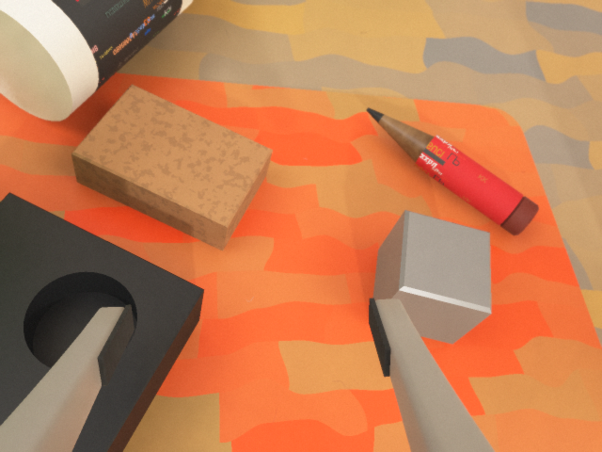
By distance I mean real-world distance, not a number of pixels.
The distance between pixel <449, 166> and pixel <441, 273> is 6.8 centimetres.
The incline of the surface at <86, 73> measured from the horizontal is 81°.
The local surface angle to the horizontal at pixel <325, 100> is 0°.
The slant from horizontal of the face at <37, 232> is 0°.
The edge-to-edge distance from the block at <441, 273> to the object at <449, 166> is 3.0 centimetres.
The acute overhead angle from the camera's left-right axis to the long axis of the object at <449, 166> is 37°.
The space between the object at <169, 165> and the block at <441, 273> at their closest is 5.4 centimetres.
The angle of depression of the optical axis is 57°.
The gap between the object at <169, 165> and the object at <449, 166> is 5.8 centimetres.
